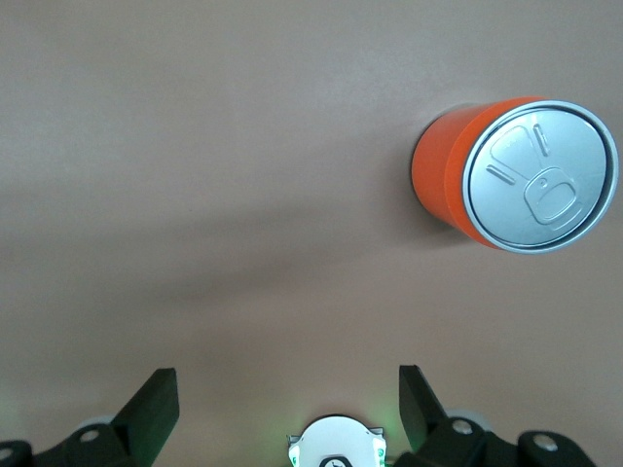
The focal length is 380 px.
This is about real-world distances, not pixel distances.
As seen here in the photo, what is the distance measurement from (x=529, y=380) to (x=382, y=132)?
0.521 metres

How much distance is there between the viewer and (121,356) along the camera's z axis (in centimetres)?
68.1

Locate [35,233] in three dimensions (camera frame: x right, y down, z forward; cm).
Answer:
(-46.8, -0.2, 62.7)

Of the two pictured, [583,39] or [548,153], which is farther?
[583,39]

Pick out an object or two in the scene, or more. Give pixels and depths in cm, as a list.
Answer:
- large red can (511, 175): 39.7 cm

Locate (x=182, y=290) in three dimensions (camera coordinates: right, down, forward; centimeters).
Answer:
(-22.7, 9.6, 64.8)

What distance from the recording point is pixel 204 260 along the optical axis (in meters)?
0.634

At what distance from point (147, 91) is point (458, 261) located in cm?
56.3

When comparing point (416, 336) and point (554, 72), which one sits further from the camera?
point (416, 336)

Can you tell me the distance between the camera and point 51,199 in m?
0.612

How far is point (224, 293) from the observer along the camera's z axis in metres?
0.648

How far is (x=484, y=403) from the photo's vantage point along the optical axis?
0.692 metres

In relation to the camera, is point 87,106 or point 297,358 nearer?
point 87,106

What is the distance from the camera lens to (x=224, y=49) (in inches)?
21.83

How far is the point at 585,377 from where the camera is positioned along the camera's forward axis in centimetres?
67.5

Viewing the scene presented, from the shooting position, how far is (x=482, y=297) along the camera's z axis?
64.2 cm

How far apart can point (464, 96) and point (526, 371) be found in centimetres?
49.3

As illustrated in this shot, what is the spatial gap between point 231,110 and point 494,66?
39.9cm
